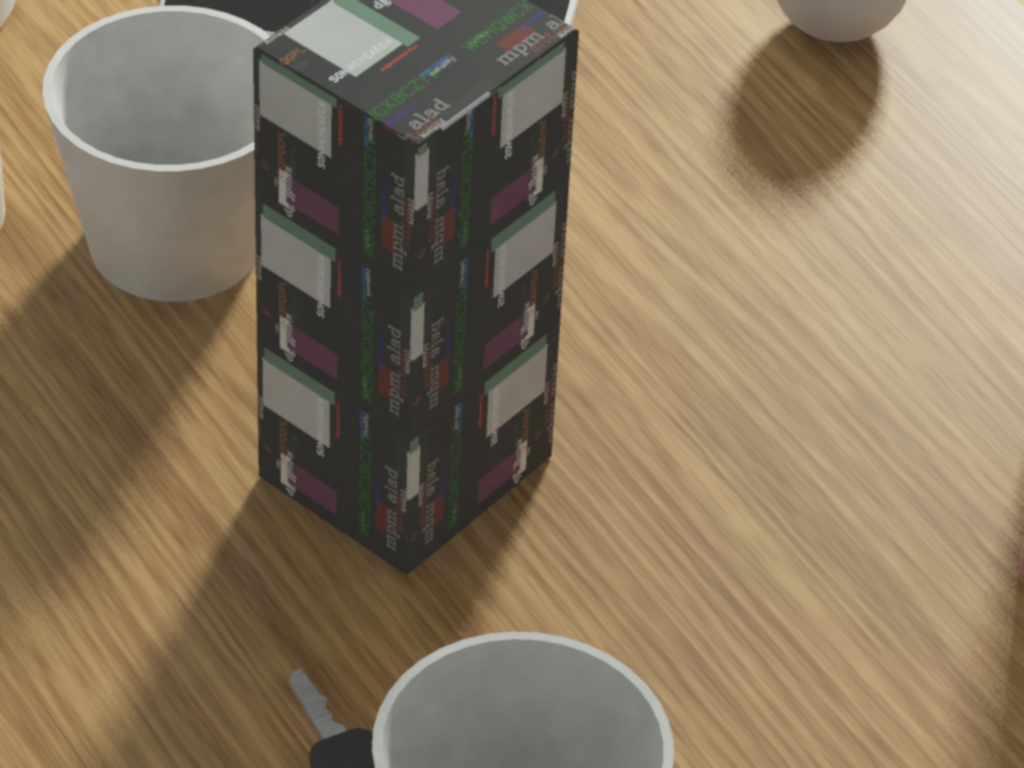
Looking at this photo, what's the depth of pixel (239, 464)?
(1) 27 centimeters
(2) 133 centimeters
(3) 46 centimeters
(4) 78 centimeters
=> 2
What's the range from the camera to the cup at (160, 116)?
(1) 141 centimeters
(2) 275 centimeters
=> 1
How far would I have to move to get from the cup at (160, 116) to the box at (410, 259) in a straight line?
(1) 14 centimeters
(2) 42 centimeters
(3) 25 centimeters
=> 3
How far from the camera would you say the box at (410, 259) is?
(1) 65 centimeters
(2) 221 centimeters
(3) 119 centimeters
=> 3
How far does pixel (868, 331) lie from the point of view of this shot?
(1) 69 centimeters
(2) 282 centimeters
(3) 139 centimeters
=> 3
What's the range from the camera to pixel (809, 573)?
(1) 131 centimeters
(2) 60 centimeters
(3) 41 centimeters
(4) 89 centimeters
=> 1
